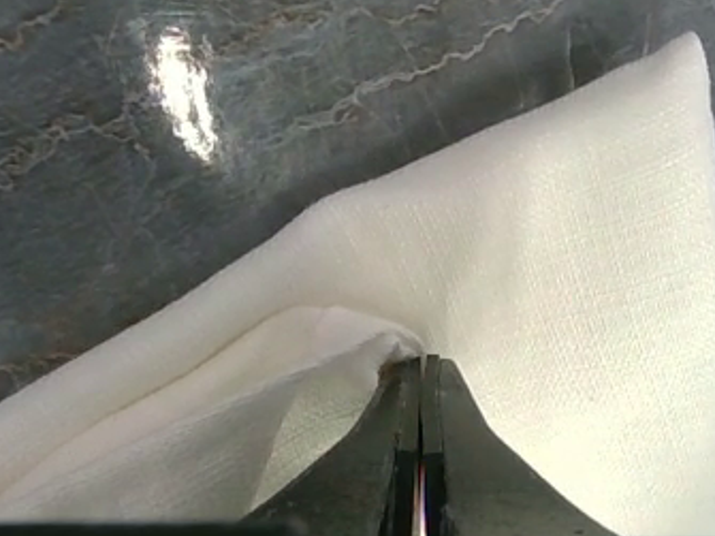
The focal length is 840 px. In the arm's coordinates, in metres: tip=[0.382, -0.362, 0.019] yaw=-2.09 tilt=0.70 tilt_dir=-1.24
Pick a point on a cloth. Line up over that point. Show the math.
Cloth: at (549, 253)
Spot straight below the gripper: (398, 361)
Offset right in the image ≈ 0.026 m
Offset up in the image ≈ 0.021 m
Image right, in the arm's axes = (cos(yaw), sin(yaw)) = (cos(-2.09), sin(-2.09)) = (-0.496, -0.868)
Image up, in the arm's axes = (-sin(yaw), cos(yaw)) = (0.868, -0.496)
Move = offset right × image right + offset up × image up = 0.026 × (-0.496, -0.868) + 0.021 × (0.868, -0.496) = (0.005, -0.033) m
Goal = tip + move = (0.382, -0.362) + (0.005, -0.033) = (0.387, -0.395) m
Distance to move = √(0.005² + (-0.033)²) = 0.033 m
Lined up already (within 0.02 m)? 0.033 ≥ 0.02, so no
